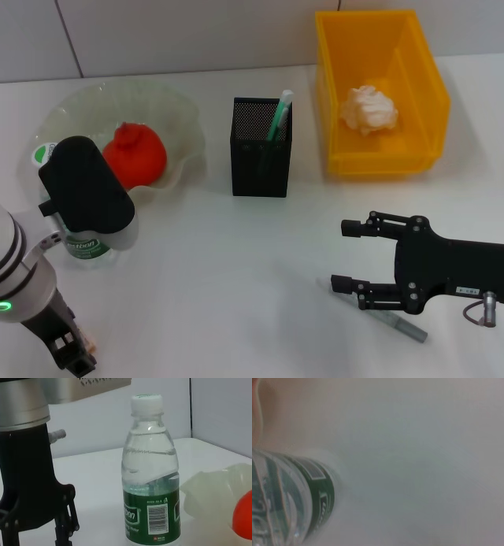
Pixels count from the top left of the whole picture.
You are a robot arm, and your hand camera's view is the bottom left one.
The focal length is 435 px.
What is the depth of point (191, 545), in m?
0.502
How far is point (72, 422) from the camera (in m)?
0.907
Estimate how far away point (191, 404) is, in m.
0.991
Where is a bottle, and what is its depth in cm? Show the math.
Position in the image: (151, 483)
Edges: (121, 482), (178, 479)
Span in the image = sqrt((178 - 121)**2 + (482 - 479)**2) = 57 px
Physical span ~ 5.8 cm
Distance = focal length * physical span / span in the image = 435 * 5.8 / 57 = 44.3 cm
